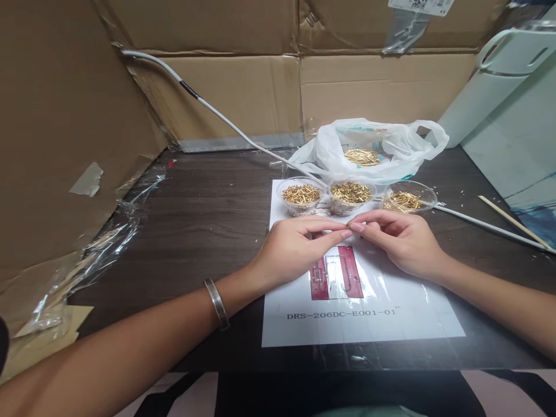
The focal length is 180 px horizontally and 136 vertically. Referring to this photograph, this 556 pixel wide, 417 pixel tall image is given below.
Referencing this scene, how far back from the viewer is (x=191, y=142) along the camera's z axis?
1.271ft

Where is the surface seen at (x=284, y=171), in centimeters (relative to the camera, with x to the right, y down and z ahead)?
(1.5, -9.3, 34.8)

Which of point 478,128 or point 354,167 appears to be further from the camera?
point 478,128

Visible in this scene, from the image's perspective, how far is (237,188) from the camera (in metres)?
0.335

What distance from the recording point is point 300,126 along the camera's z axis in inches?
14.01

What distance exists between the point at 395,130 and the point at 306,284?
1.205 ft

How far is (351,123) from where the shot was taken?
1.015ft

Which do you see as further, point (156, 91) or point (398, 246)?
point (156, 91)

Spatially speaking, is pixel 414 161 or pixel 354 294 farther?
pixel 414 161

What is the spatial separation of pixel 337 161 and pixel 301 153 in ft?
0.284

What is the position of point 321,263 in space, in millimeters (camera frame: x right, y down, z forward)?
(58, 94, 230)

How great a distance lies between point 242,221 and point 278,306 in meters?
0.154

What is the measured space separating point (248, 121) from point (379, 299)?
429 millimetres

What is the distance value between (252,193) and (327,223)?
6.66 inches

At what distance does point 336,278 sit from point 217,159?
357mm

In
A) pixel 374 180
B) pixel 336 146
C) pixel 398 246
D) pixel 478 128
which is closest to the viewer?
pixel 398 246

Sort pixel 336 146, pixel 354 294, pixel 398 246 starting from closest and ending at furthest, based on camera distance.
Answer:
1. pixel 398 246
2. pixel 354 294
3. pixel 336 146

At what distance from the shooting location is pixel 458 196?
274mm

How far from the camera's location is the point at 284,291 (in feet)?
0.708

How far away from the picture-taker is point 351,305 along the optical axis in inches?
7.74

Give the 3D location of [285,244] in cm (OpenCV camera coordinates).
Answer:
(0.9, 4.8, 18.2)

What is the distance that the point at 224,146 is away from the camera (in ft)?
1.284

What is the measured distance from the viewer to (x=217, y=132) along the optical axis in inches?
14.55
